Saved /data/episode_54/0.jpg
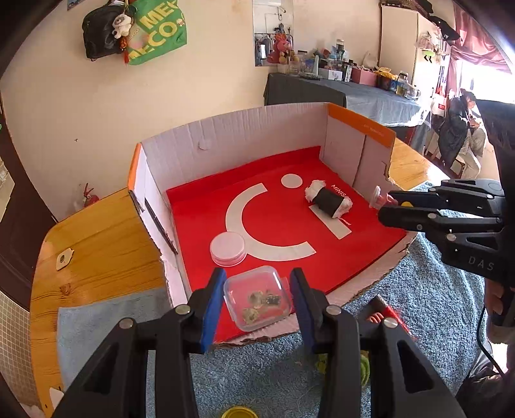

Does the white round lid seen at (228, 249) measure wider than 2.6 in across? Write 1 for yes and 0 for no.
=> 0
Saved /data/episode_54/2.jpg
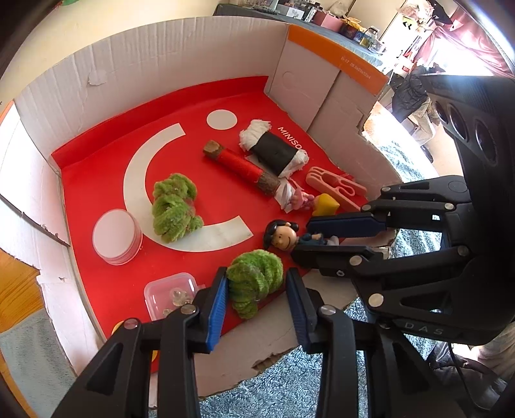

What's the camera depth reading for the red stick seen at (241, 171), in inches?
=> 6.2
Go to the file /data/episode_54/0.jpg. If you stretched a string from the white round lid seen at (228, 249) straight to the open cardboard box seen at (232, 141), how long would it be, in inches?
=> 5.6
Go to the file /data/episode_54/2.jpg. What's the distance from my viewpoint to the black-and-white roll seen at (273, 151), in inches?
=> 6.3
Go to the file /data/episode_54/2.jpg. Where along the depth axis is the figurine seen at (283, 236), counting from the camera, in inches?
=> 5.4
